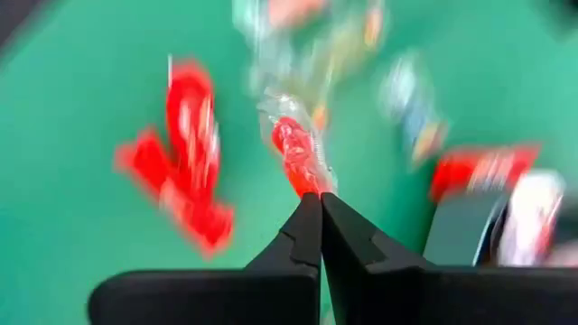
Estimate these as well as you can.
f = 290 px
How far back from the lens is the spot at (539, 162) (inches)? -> 10.9 inches.
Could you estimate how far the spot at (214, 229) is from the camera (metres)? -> 0.203 metres.
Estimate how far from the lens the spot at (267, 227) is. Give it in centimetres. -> 22.3 centimetres.
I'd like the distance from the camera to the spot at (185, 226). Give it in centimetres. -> 19.8 centimetres.
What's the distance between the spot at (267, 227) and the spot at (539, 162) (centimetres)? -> 26.8 centimetres.
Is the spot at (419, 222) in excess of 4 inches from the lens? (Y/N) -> Y.
